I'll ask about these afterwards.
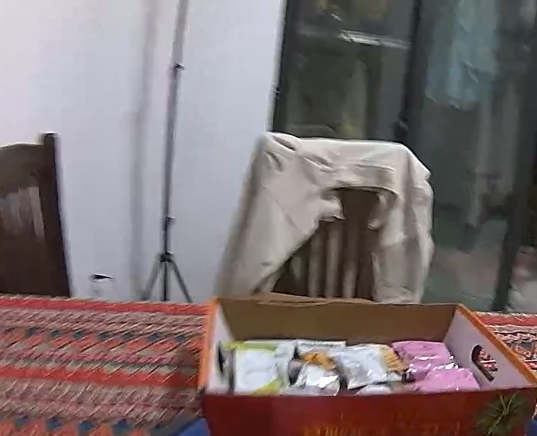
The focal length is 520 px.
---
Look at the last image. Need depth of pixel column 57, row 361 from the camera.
Measured from the camera, pixel column 57, row 361 is 0.580 meters away.
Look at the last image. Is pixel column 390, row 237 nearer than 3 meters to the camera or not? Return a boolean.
true
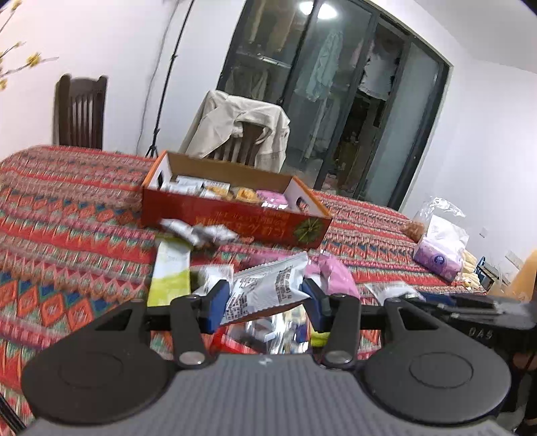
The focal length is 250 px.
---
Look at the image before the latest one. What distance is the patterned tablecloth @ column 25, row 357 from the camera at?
The z-distance from the camera to the patterned tablecloth @ column 25, row 357 is 0.582 meters.
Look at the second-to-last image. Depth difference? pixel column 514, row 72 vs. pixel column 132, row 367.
The depth offset of pixel column 514, row 72 relative to pixel column 132, row 367 is 1.588 meters.
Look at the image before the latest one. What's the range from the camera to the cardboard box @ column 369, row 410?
The camera's distance to the cardboard box @ column 369, row 410 comes out to 0.426 meters.
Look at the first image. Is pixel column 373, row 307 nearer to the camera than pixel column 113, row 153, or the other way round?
Comparing pixel column 113, row 153 with pixel column 373, row 307, the nearer to the camera is pixel column 373, row 307.
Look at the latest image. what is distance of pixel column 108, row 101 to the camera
Relative to the camera, pixel column 108, row 101 sits at a depth of 1.010 meters.
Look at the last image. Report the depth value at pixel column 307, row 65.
Pixel column 307, row 65 sits 2.048 meters from the camera.
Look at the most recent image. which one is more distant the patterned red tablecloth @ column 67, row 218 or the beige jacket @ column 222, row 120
Comparing how far the patterned red tablecloth @ column 67, row 218 and the beige jacket @ column 222, row 120 are from the camera, the farther is the beige jacket.
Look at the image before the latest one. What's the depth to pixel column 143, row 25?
As far as I can tell, pixel column 143, row 25 is 1.796 meters from the camera.
